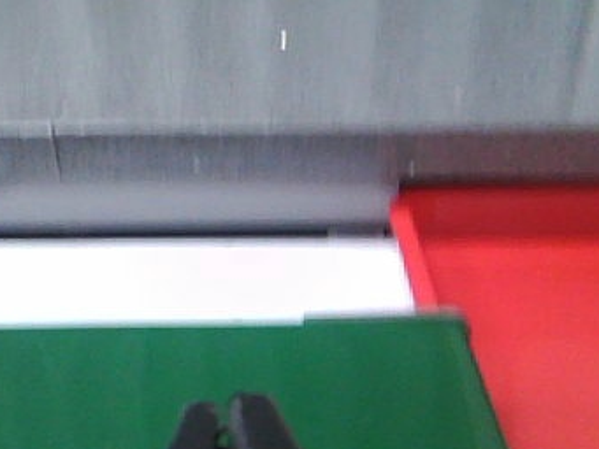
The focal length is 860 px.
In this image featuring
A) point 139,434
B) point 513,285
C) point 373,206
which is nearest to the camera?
point 139,434

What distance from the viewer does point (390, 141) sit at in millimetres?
545

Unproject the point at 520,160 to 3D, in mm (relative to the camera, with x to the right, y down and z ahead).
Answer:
(137, -40, 555)

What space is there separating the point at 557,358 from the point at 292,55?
0.934 ft

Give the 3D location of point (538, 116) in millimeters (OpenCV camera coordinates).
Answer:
(147, -67, 553)

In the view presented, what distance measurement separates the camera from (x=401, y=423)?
1.180 feet

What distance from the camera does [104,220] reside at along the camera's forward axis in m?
0.59

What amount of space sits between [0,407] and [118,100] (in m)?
0.26

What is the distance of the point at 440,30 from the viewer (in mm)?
681

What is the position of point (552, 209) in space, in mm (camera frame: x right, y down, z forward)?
(164, -10, 584)

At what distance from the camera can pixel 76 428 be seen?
350 mm

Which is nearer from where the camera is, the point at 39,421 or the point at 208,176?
the point at 39,421

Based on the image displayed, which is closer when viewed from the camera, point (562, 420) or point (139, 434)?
point (139, 434)

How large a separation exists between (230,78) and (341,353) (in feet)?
0.89

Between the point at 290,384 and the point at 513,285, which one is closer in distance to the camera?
the point at 290,384

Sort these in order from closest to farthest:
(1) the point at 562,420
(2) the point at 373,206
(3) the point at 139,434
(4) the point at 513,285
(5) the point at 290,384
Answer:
1. (3) the point at 139,434
2. (5) the point at 290,384
3. (1) the point at 562,420
4. (4) the point at 513,285
5. (2) the point at 373,206

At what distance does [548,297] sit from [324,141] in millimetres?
166

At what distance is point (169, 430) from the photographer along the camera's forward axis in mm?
352

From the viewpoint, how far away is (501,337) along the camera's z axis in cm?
50.9

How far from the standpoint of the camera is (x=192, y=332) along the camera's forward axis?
1.321 feet

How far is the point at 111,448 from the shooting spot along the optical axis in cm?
34.2

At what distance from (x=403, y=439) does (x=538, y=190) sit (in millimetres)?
271
